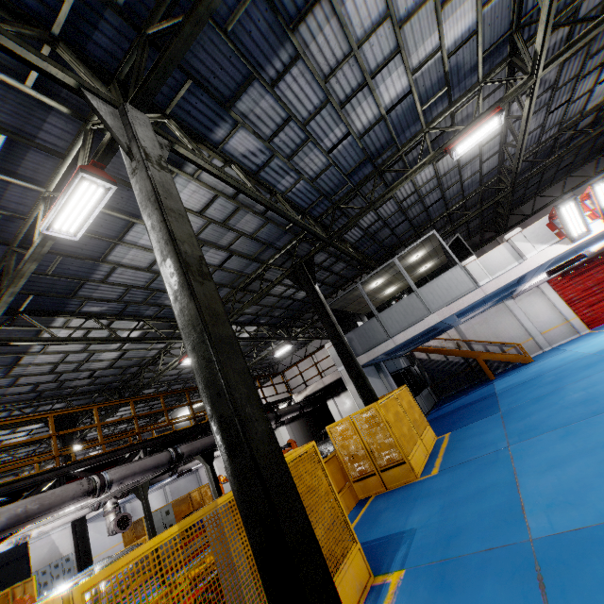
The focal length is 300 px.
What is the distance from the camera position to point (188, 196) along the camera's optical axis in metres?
8.30

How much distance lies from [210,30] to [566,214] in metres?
11.5

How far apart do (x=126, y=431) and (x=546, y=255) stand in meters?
17.4

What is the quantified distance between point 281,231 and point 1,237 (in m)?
7.80

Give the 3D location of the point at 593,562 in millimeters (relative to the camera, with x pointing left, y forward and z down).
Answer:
(-3128, 3244, 2793)

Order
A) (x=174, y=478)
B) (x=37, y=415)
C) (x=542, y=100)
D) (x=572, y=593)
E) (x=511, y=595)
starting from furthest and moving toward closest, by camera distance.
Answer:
(x=174, y=478) → (x=542, y=100) → (x=37, y=415) → (x=511, y=595) → (x=572, y=593)

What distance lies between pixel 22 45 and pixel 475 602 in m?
8.77

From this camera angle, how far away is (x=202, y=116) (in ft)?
21.8

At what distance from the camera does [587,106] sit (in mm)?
13617

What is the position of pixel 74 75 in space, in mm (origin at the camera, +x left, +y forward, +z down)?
(3287, 4355, -3273)

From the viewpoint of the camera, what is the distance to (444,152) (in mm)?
9727

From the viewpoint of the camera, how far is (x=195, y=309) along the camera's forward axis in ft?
11.2

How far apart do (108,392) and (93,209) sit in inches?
596

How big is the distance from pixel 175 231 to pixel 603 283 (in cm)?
2517

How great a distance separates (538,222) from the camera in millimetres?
11031

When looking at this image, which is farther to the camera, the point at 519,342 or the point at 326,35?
the point at 519,342

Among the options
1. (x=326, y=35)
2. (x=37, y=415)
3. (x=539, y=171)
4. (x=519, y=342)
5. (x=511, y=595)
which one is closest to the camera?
(x=511, y=595)

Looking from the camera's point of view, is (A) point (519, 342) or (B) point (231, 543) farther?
(A) point (519, 342)

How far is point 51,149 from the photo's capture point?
588 centimetres

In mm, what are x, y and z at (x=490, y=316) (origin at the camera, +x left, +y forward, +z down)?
(-13423, 21531, 1043)

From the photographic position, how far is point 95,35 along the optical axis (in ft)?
15.9

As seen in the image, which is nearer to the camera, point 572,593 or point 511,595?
point 572,593

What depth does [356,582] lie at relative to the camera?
15.1 feet
